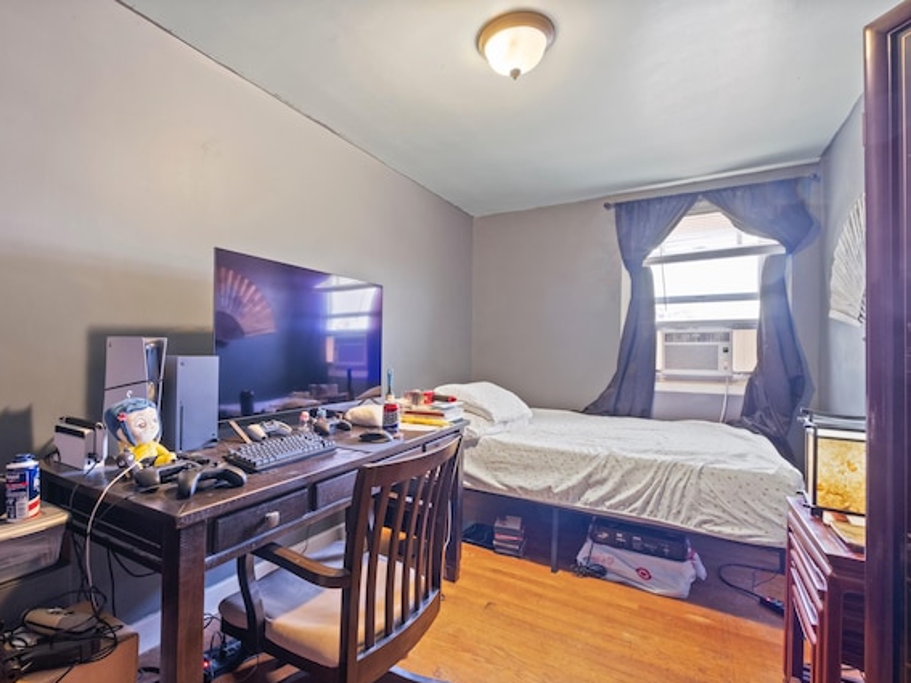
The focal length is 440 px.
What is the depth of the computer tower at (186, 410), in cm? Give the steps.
Edges: (191, 355), (189, 451)
Physical size ≈ 30.5 cm
Size in pixels = sqrt((191 - 189)^2 + (451 - 355)^2) = 96 px
Depth = focal length * physical size / size in pixels = 440 * 30.5 / 96 = 139.8 cm
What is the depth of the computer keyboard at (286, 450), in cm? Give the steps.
Edges: (228, 462), (330, 439)
Physical size ≈ 31.7 cm
Size in pixels = sqrt((330 - 228)^2 + (462 - 439)^2) = 105 px
Depth = focal length * physical size / size in pixels = 440 * 31.7 / 105 = 132.8 cm
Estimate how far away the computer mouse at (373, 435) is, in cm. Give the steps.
Edges: (358, 436), (392, 436)
Physical size ≈ 12.8 cm
Size in pixels = 392 - 358 = 34 px
Depth = focal length * physical size / size in pixels = 440 * 12.8 / 34 = 165.6 cm
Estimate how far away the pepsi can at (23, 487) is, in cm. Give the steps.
Edges: (23, 453), (23, 520)
Physical size ≈ 16.1 cm
Size in pixels = 520 - 453 = 67 px
Depth = focal length * physical size / size in pixels = 440 * 16.1 / 67 = 105.7 cm
